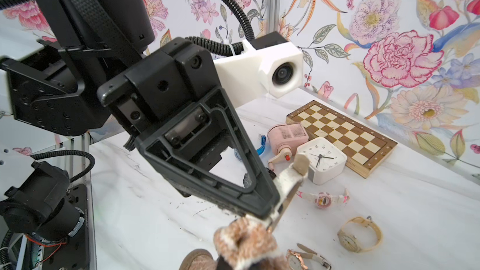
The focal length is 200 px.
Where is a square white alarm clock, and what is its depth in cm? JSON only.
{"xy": [327, 158], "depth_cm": 43.6}
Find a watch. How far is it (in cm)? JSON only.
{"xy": [348, 240], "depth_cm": 33.1}
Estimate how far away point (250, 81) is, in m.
0.159
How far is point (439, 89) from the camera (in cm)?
44.3
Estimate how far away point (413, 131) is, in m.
0.512
